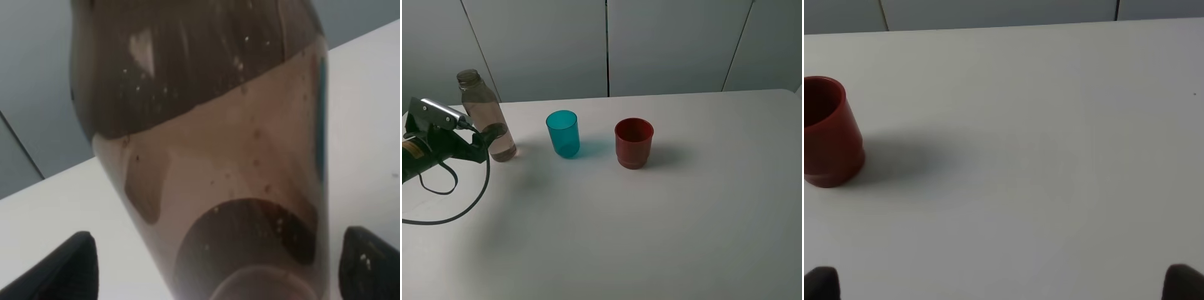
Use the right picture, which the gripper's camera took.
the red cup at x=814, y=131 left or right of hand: Left
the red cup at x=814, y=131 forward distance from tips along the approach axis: 26.0 cm
